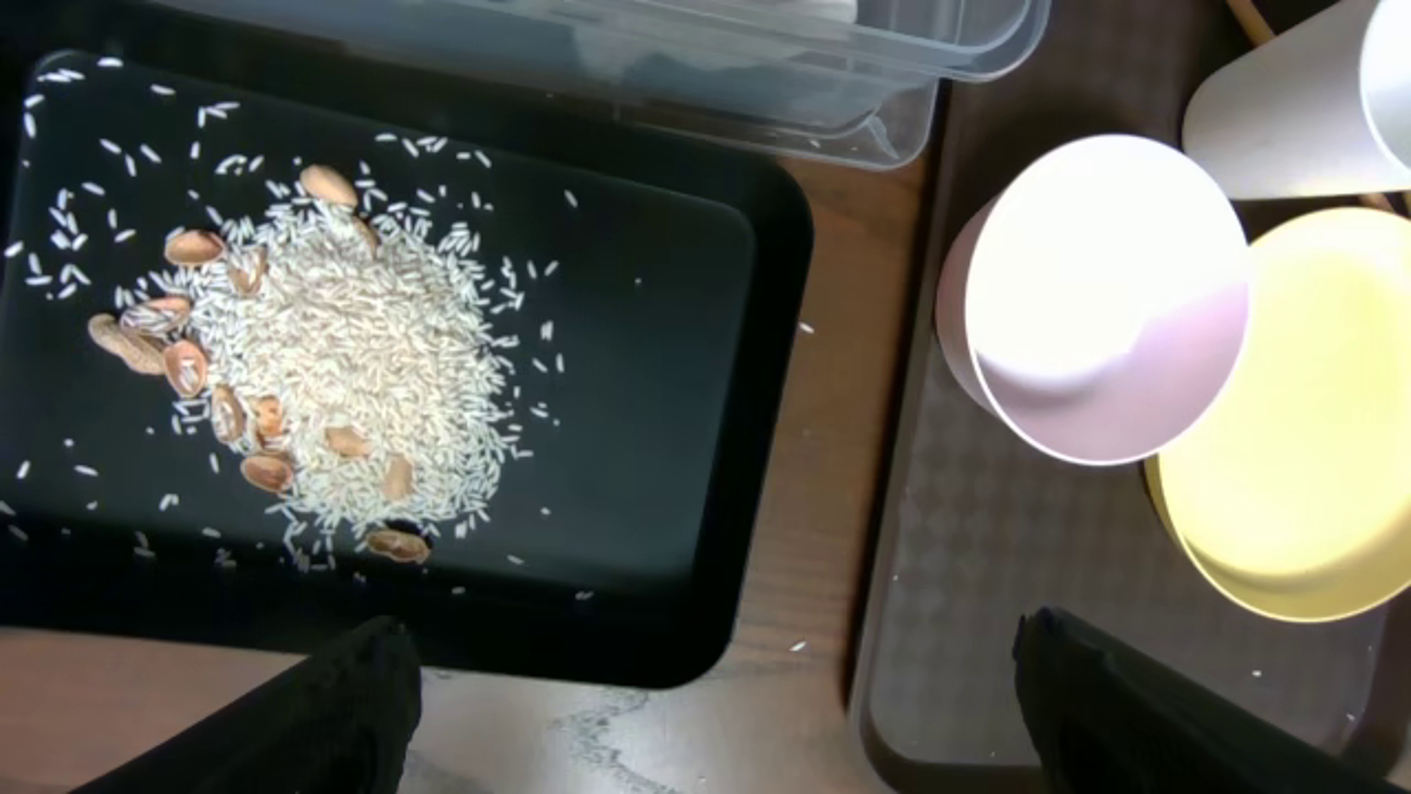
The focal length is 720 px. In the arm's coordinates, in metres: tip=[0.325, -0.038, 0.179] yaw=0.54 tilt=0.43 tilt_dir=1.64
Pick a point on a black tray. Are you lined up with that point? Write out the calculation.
Black tray: pixel (688, 221)
Going straight down, the gripper lands at: (609, 449)
Error right in the image ≈ 0.030 m
Error up in the image ≈ 0.087 m
Image right, in the arm's axes = (cos(yaw), sin(yaw)) = (cos(0.54), sin(0.54)) = (0.858, 0.514)
Image up, in the arm's axes = (-sin(yaw), cos(yaw)) = (-0.514, 0.858)
Move = error right * image right + error up * image up = 0.030 * (0.858, 0.514) + 0.087 * (-0.514, 0.858) = (-0.019, 0.090) m
Goal = tip + move = (0.325, -0.038) + (-0.019, 0.090) = (0.306, 0.052) m
Distance to move = sqrt((-0.019)^2 + 0.090^2) = 0.092 m
Lined up (within 0.02 m)? 0.092 >= 0.02, so no
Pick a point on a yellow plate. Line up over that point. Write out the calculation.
Yellow plate: pixel (1282, 484)
Going straight down, the gripper lands at: (609, 449)
Error right in the image ≈ 0.313 m
Error up in the image ≈ -0.021 m
Image right, in the arm's axes = (cos(yaw), sin(yaw)) = (cos(0.54), sin(0.54)) = (0.858, 0.514)
Image up, in the arm's axes = (-sin(yaw), cos(yaw)) = (-0.514, 0.858)
Move = error right * image right + error up * image up = 0.313 * (0.858, 0.514) + (-0.021) * (-0.514, 0.858) = (0.279, 0.143) m
Goal = tip + move = (0.325, -0.038) + (0.279, 0.143) = (0.604, 0.105) m
Distance to move = sqrt(0.279^2 + 0.143^2) = 0.314 m
Lined up already (within 0.02 m)? 0.314 >= 0.02, so no
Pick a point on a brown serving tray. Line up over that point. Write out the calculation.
Brown serving tray: pixel (1017, 532)
Going straight down, the gripper lands at: (609, 449)
Error right in the image ≈ 0.178 m
Error up in the image ≈ -0.040 m
Image right, in the arm's axes = (cos(yaw), sin(yaw)) = (cos(0.54), sin(0.54)) = (0.858, 0.514)
Image up, in the arm's axes = (-sin(yaw), cos(yaw)) = (-0.514, 0.858)
Move = error right * image right + error up * image up = 0.178 * (0.858, 0.514) + (-0.040) * (-0.514, 0.858) = (0.173, 0.057) m
Goal = tip + move = (0.325, -0.038) + (0.173, 0.057) = (0.498, 0.019) m
Distance to move = sqrt(0.173^2 + 0.057^2) = 0.182 m
Lined up already (within 0.02 m)? 0.182 >= 0.02, so no
